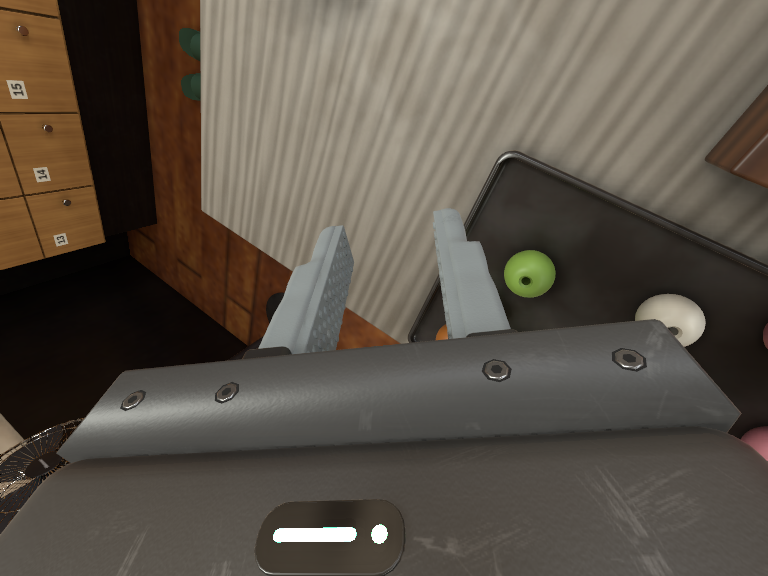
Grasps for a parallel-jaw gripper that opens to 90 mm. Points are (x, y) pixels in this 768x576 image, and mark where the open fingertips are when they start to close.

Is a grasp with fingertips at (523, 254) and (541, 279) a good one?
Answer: No

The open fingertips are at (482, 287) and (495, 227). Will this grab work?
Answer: No

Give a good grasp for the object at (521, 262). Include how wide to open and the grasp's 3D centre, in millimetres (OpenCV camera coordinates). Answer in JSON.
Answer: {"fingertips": [[495, 254], [572, 280]], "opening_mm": 54, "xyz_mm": [105, -15, 243]}

